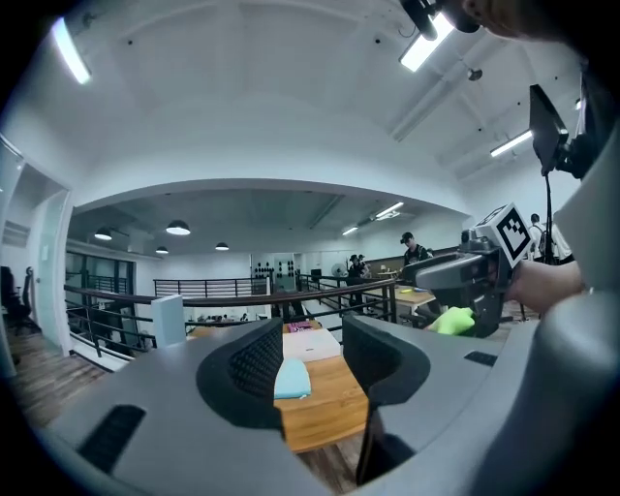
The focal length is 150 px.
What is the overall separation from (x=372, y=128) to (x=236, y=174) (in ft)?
7.746

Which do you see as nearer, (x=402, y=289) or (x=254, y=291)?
(x=402, y=289)

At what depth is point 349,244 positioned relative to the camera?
686.9 cm

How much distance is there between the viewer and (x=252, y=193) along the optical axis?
12.680 feet

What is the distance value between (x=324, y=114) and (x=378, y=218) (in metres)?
3.891

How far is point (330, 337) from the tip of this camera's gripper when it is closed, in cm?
79.9

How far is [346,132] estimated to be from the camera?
6.037 ft

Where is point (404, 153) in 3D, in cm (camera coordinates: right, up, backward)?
(171.6, 171.0, -216.4)

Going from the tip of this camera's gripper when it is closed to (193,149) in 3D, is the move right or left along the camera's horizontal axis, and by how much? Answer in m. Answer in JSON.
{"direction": "left", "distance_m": 1.340}

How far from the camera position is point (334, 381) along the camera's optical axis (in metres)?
0.465

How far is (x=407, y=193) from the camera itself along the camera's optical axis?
193.2 cm

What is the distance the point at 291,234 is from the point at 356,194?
16.438 feet

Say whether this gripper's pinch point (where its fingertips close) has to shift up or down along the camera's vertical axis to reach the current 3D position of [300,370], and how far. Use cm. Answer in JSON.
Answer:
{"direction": "down", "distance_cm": 46.9}

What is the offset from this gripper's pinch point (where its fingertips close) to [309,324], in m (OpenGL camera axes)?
(-0.022, -0.556, -0.952)

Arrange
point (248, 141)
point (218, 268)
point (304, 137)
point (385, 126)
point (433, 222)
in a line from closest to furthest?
point (248, 141) < point (304, 137) < point (385, 126) < point (433, 222) < point (218, 268)

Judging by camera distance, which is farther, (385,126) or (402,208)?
(402,208)

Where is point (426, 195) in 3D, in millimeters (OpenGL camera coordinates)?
(2019, 893, -2096)

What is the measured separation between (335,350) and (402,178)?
2.465 m

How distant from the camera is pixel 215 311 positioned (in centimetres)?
550.6

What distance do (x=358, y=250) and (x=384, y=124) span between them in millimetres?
5598

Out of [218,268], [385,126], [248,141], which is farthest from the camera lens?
[218,268]

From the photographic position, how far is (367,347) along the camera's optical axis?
0.067 m

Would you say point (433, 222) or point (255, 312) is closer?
point (433, 222)

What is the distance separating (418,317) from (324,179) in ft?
5.456

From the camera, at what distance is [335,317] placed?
3.028 m

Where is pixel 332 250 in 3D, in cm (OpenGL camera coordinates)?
(100.7, -20.3, -679.0)

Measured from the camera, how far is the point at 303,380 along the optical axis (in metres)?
0.458
